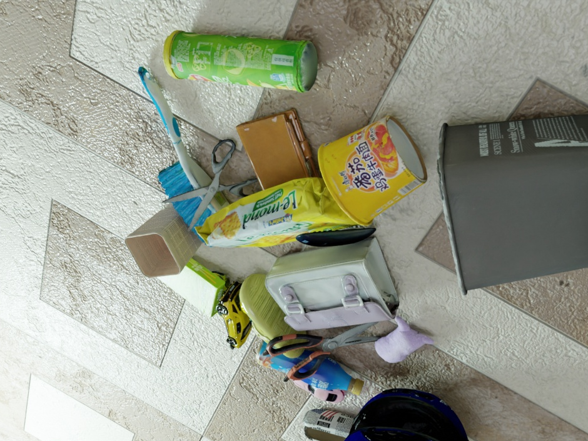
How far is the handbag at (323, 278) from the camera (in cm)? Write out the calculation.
Opposite edges: (271, 297), (390, 273)
True size across the line of sight ≈ 21.1 cm
Apparent size = sqrt((390 - 271)^2 + (297 - 273)^2) = 121 px
Focal length ≈ 570 px
Depth = focal length * true size / apparent size = 570 * 21.1 / 121 = 99.4 cm
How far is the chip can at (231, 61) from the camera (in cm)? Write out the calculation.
Opposite edges: (163, 55), (317, 67)
True size across the line of sight ≈ 22.4 cm
Apparent size = sqrt((317 - 163)^2 + (67 - 55)^2) = 154 px
Depth = focal length * true size / apparent size = 570 * 22.4 / 154 = 82.9 cm
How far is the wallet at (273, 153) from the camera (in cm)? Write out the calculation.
Opposite edges: (266, 116), (288, 181)
True size across the line of sight ≈ 11.0 cm
Apparent size = sqrt((288 - 266)^2 + (181 - 116)^2) = 69 px
Depth = focal length * true size / apparent size = 570 * 11.0 / 69 = 90.9 cm
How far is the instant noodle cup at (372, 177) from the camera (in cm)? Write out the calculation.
Opposite edges: (329, 192), (417, 148)
True size across the line of sight ≈ 14.1 cm
Apparent size = sqrt((417 - 329)^2 + (192 - 148)^2) = 98 px
Depth = focal length * true size / apparent size = 570 * 14.1 / 98 = 82.0 cm
